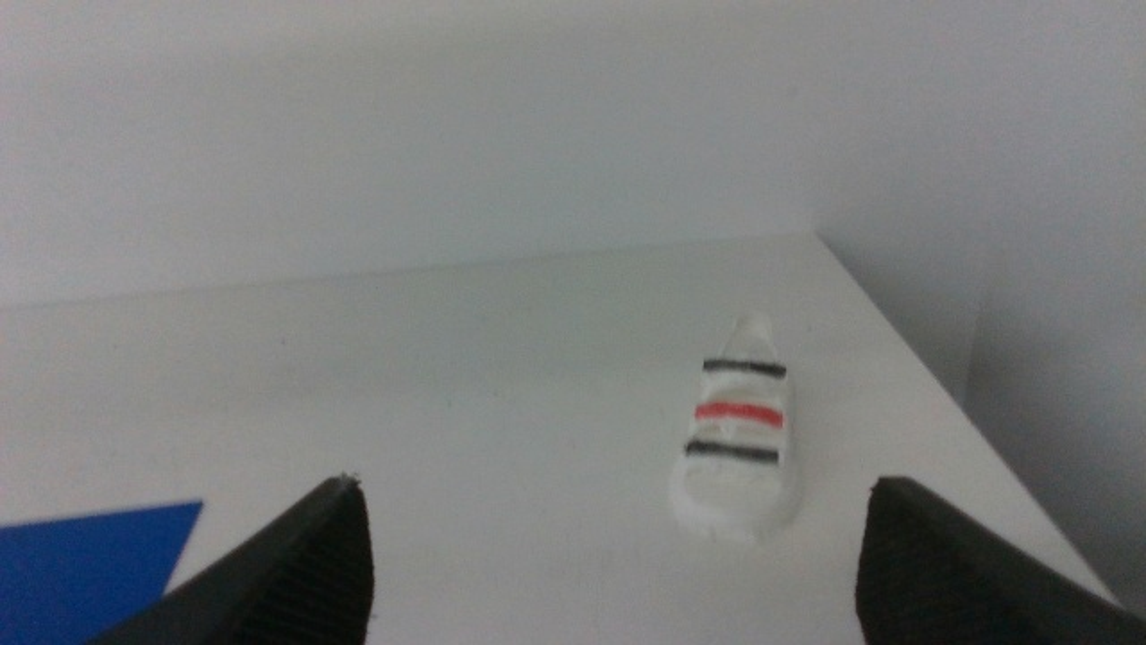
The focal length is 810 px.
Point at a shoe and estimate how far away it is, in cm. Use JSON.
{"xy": [735, 439], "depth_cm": 36.8}
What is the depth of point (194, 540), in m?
0.383
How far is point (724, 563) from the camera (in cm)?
33.6
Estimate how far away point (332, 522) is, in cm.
10.0
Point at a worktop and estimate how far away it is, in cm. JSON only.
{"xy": [448, 395], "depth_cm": 47.7}
